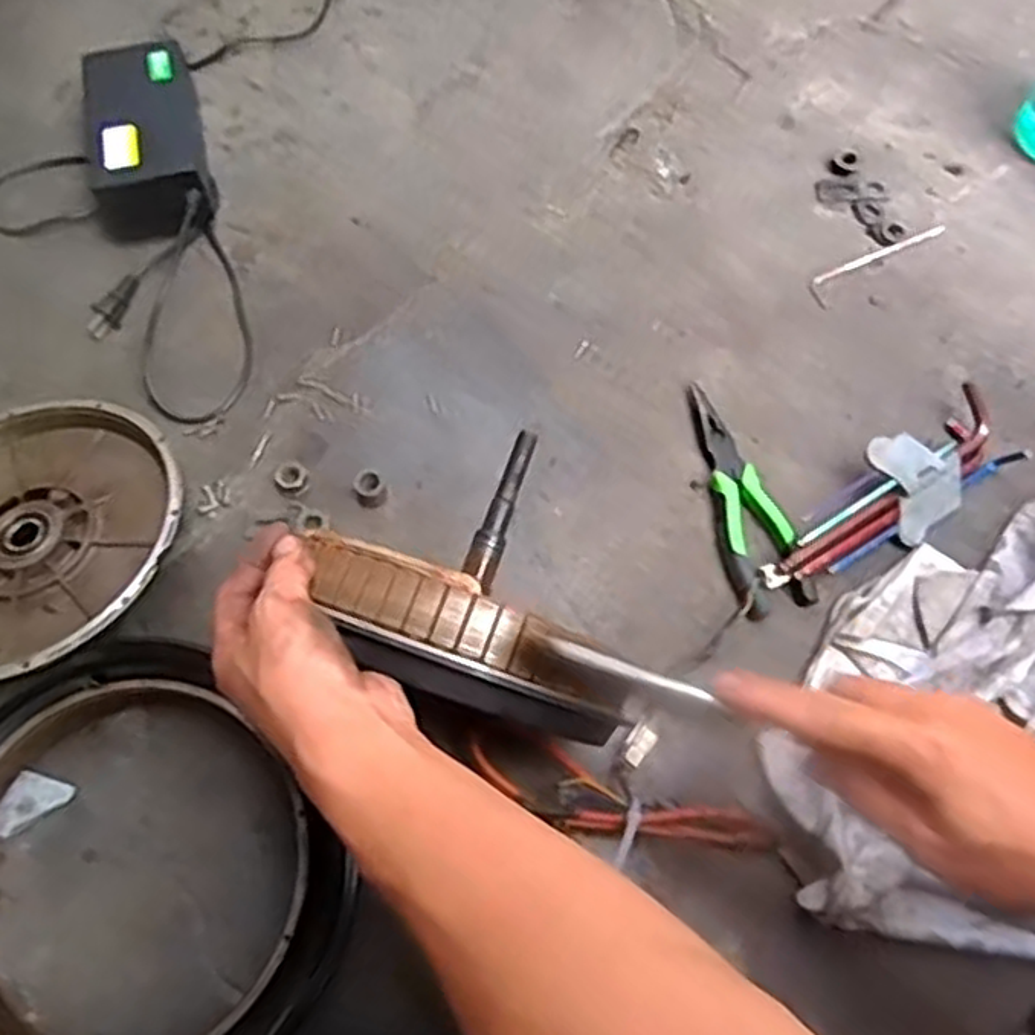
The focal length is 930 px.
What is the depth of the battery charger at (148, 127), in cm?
78.5
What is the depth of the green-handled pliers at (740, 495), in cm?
70.5
